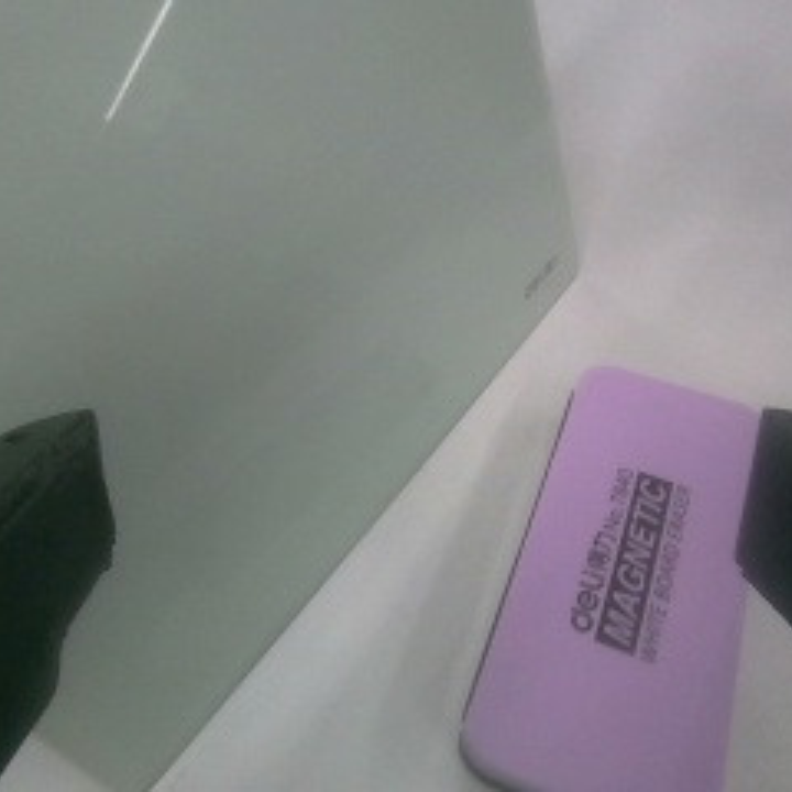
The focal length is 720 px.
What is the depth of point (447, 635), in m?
0.188
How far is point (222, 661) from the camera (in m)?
0.177
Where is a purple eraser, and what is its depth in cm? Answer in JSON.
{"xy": [598, 707], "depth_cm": 15.1}
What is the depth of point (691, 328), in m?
0.245
